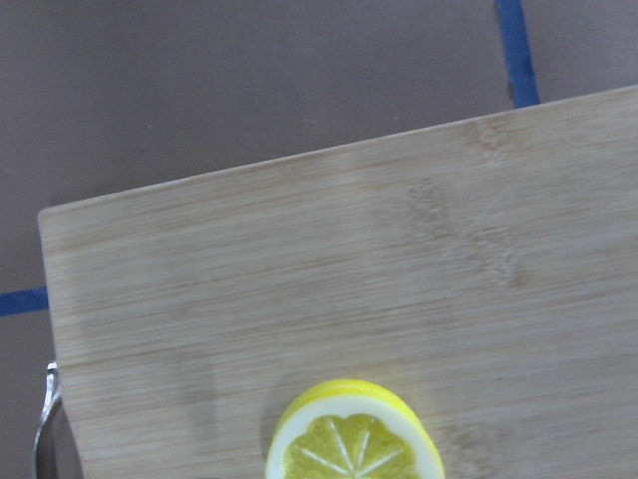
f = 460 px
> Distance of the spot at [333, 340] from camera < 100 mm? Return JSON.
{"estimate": false}
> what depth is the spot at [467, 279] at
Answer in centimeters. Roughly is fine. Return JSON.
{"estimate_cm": 18}
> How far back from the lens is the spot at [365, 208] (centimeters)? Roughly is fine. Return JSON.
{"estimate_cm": 18}
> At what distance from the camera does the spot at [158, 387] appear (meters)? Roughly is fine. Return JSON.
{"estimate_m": 0.19}
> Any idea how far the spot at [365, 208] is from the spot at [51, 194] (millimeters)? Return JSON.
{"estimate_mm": 143}
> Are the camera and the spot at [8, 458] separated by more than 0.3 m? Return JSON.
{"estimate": false}
